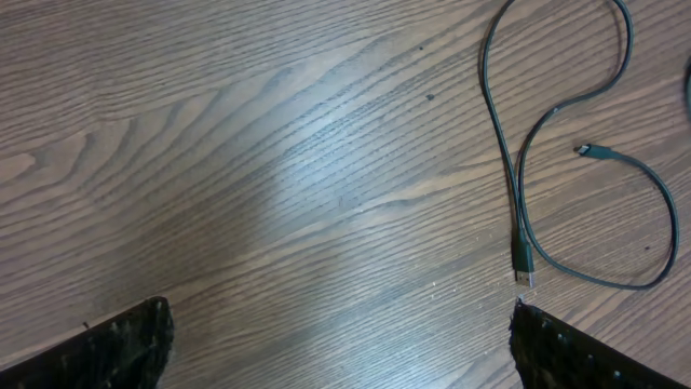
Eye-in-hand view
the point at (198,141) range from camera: 256 mm
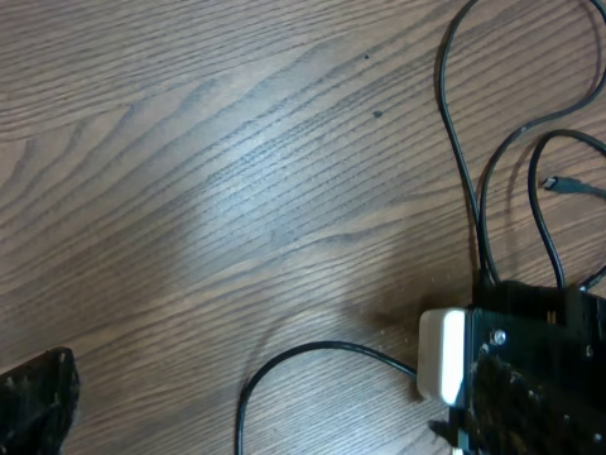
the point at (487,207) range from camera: 314 mm
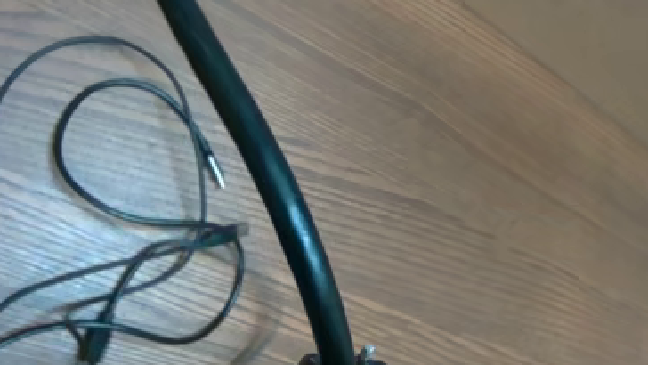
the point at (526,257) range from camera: 690 mm
